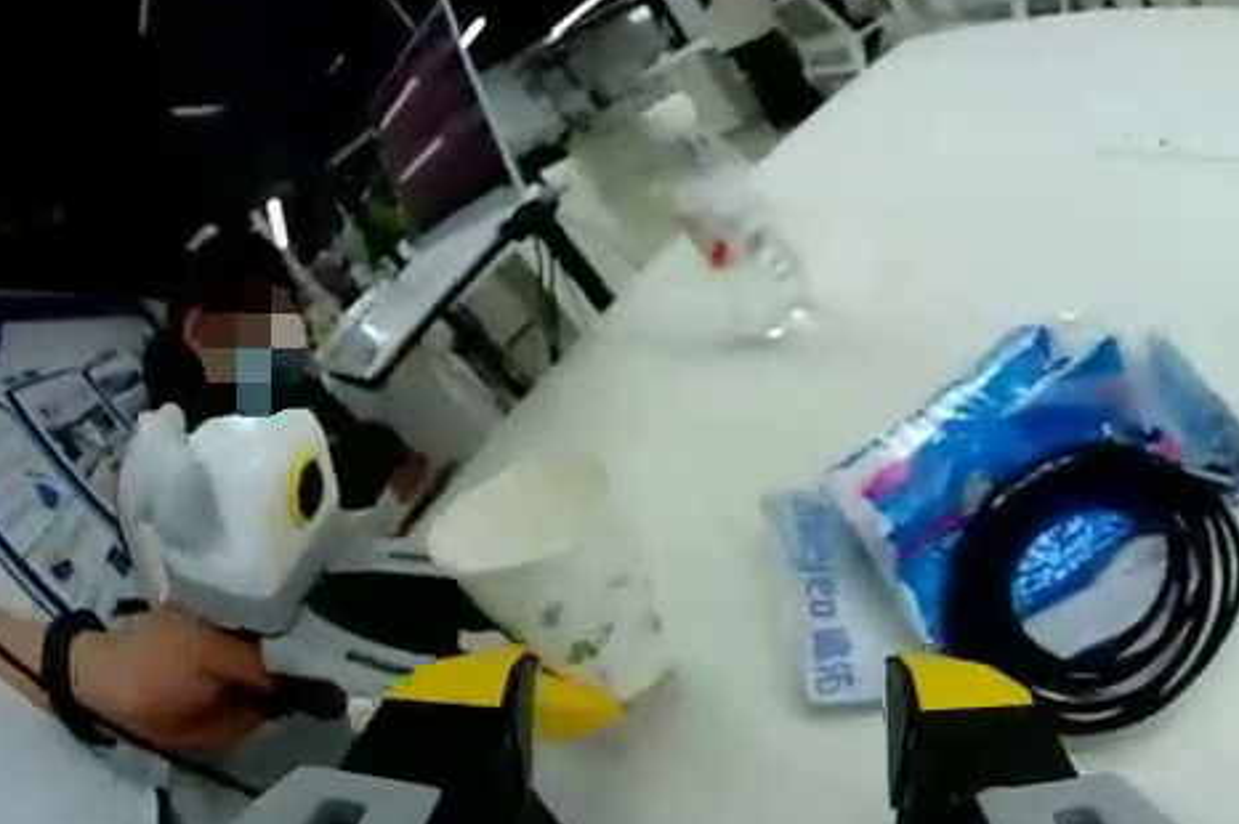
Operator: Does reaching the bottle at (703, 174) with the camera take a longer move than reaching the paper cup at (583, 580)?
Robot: Yes
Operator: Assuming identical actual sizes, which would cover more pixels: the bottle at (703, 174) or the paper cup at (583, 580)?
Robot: The paper cup
